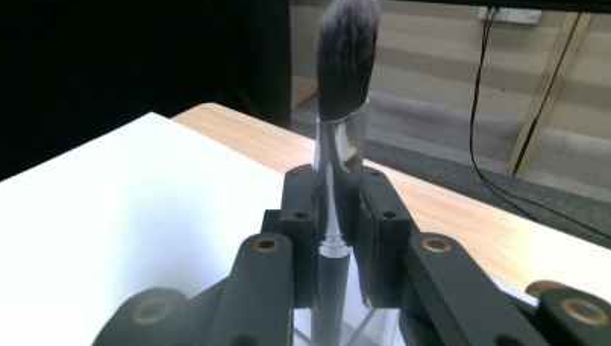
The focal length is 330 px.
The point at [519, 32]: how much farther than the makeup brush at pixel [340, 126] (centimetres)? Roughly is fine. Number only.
96
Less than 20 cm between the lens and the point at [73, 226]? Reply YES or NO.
NO
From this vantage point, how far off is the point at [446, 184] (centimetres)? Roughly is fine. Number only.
135
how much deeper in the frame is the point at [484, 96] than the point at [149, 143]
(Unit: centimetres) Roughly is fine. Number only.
77
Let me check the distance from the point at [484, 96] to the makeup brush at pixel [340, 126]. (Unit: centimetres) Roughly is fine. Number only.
133
